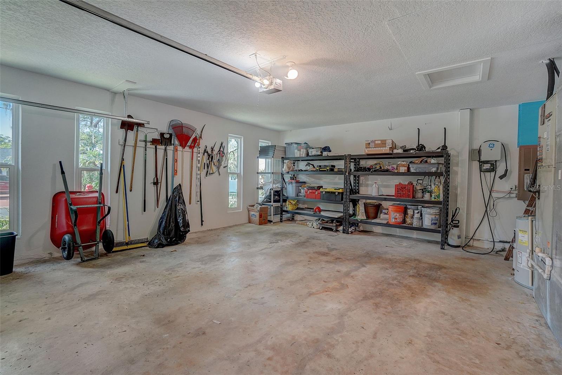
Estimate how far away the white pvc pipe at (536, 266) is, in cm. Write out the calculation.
Endpoints: (528, 257), (550, 277)
Actual size ≈ 27.1 cm
Size in pixels = √((550 − 528)² + (277 − 257)²) = 30 px
Focal length ≈ 250 px
Distance = focal length × actual size ÷ size in pixels = 250 × 27.1 ÷ 30 = 225.8 cm
